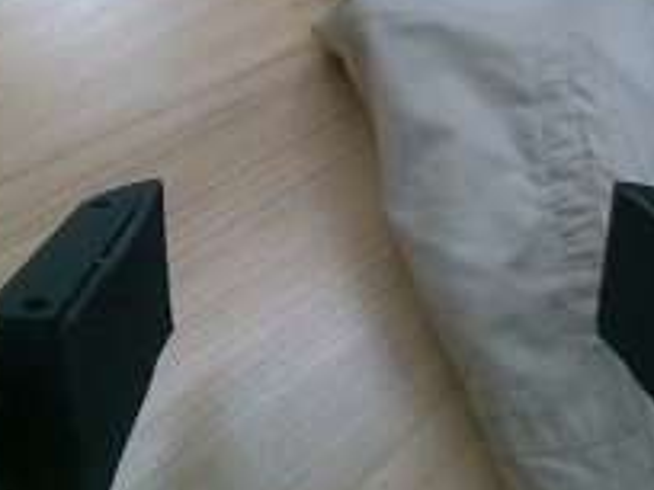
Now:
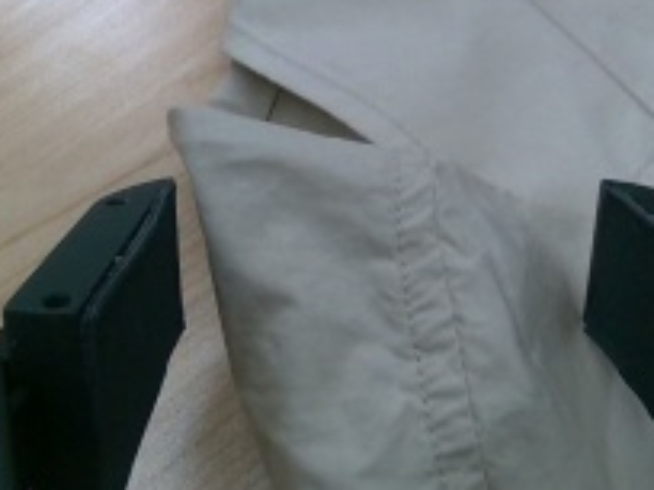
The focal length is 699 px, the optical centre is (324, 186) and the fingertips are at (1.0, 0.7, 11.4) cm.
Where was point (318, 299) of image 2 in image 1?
[471, 134]
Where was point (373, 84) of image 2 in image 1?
[481, 4]
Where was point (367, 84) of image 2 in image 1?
[476, 3]
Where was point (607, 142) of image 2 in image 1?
out of view
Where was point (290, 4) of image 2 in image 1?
out of view
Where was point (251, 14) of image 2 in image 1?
out of view
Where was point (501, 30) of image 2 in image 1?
out of view
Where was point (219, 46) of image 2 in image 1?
out of view
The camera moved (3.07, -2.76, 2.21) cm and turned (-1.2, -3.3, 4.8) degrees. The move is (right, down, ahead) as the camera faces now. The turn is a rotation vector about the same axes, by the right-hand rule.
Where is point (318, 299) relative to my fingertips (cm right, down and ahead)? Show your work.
Match in image 1: (471, 134)
Lens distortion: small
With the camera's turn undone = (471, 134) rotated by (1.2, 3.3, -4.8) degrees = (508, 104)
Shift in y = 104 - 299 = -195 px
Pixels from centre = 104 - 186 = -82 px
Depth = (focal length * move down - pixels from centre * move ahead) / shift = (699 * (-2.76) - (-82) * 2.21) / (-195) = (-1929.24 - (-181.22)) / (-195) = -1748.02 / (-195) = 9.0 cm
Right of the camera = (x - centre x) * depth / focal length = (318 - 324) * 9.0 / 699 = -0.1 cm
Down from the camera = (y - centre y) * depth / focal length = (299 - 186) * 9.0 / 699 = 1.5 cm
From the fingertips = (right, down, depth) - fingertips = (-0.1, 1.5, 9.0) - (1.0, 0.7, 11.4) = (-1.1, 0.8, -2.4) cm
Between the fingers? yes
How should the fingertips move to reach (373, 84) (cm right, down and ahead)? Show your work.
Match in image 1: (481, 4)
Lens distortion: small
With the camera's turn undone = (481, 4) rotated by (1.2, 3.3, -4.8) degrees = (508, -29)
Shift in x = 508 - 373 = 135 px
Pixels from centre = 508 - 324 = 184 px
Depth = (focal length * move right - pixels from centre * move ahead) / shift = (699 * 3.07 - 184 * 2.21) / 135 = (2145.93 - 406.64) / 135 = 1739.29 / 135 = 12.9 cm
Right of the camera = (x - centre x) * depth / focal length = (373 - 324) * 12.9 / 699 = 0.9 cm
Down from the camera = (y - centre y) * depth / focal length = (84 - 186) * 12.9 / 699 = -1.9 cm
From the fingertips = (right, down, depth) - fingertips = (0.9, -1.9, 12.9) - (1.0, 0.7, 11.4) = (-0.1, -2.6, 1.5) cm
Between the fingers? no
